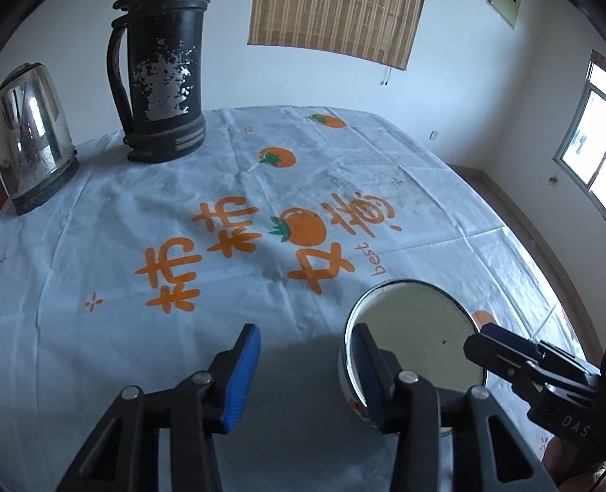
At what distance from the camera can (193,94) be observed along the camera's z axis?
0.282 metres

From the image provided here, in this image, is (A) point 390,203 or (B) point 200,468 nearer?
(B) point 200,468

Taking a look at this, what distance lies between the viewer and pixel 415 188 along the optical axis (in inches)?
13.85

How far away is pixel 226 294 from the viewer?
18.6 cm

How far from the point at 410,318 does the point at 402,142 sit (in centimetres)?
45.8

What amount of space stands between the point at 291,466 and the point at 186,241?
0.667 ft

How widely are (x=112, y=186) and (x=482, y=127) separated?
3231mm

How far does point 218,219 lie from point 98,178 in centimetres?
23.8

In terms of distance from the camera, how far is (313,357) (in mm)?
163

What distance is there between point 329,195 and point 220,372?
25.0cm

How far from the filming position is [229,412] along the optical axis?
0.062 metres

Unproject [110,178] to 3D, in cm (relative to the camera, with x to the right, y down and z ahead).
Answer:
(-27.9, -10.5, 27.4)

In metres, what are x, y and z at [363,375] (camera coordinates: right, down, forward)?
(0.025, 0.052, 0.089)

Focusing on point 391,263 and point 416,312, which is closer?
point 416,312

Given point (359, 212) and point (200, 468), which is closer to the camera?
point (200, 468)

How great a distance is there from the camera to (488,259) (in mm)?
272

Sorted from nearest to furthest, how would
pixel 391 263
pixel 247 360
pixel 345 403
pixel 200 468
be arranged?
pixel 200 468 → pixel 247 360 → pixel 345 403 → pixel 391 263

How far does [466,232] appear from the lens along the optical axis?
30.1 cm

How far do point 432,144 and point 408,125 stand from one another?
44.2cm

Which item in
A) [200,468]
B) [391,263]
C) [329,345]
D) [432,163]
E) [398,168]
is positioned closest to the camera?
[200,468]

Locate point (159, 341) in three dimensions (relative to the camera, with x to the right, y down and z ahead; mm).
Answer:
(-105, 67, 150)

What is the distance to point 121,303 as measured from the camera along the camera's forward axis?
0.163 metres

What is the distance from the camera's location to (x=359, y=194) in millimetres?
309
